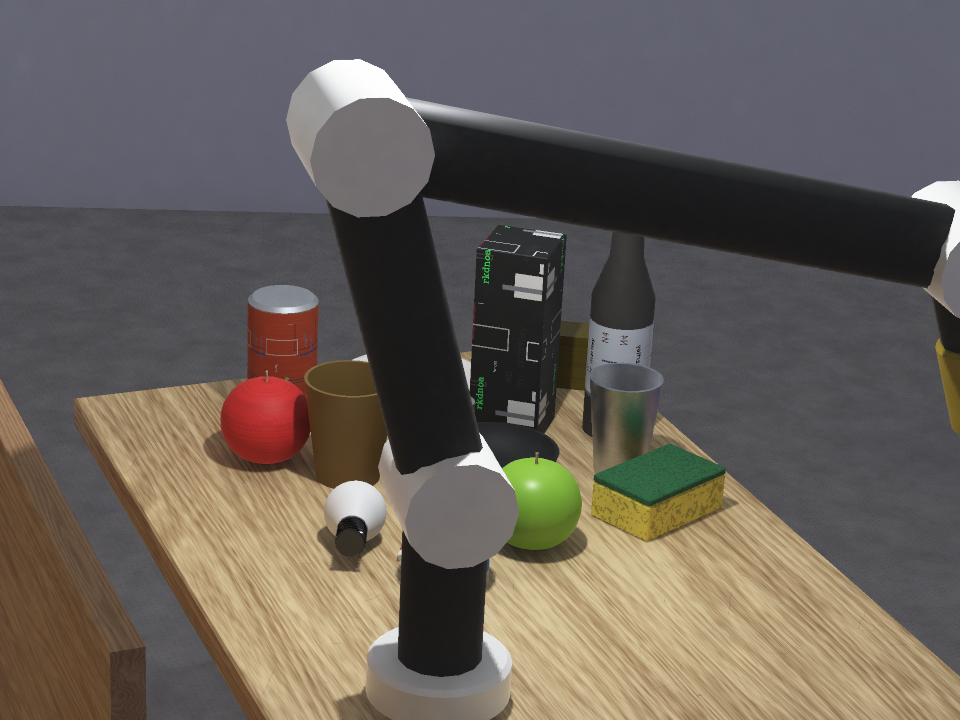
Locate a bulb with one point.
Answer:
(354, 515)

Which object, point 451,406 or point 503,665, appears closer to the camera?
point 451,406

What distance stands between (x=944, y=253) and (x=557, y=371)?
58.8 centimetres

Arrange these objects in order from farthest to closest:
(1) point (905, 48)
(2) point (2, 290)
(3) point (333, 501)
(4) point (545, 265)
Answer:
(1) point (905, 48)
(2) point (2, 290)
(4) point (545, 265)
(3) point (333, 501)

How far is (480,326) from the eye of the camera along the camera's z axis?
2.10 metres

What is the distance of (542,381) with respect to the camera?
211.4 cm

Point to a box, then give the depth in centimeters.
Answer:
(517, 326), 208.9 centimeters

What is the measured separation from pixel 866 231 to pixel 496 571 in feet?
1.52

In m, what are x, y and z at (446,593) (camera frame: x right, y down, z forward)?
(-0.024, 0.170, 1.647)

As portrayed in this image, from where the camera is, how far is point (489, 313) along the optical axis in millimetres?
2092

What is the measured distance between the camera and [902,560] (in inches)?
130.20

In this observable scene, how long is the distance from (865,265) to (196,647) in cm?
155.1

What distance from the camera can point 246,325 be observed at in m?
4.01

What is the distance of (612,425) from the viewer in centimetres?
204.4

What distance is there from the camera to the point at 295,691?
171.2cm

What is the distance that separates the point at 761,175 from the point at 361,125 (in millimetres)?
312

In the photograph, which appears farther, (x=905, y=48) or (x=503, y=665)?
(x=905, y=48)

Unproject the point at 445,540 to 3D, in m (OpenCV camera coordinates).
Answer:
(-0.025, 0.128, 1.613)

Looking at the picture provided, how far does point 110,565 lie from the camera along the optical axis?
10.430 ft
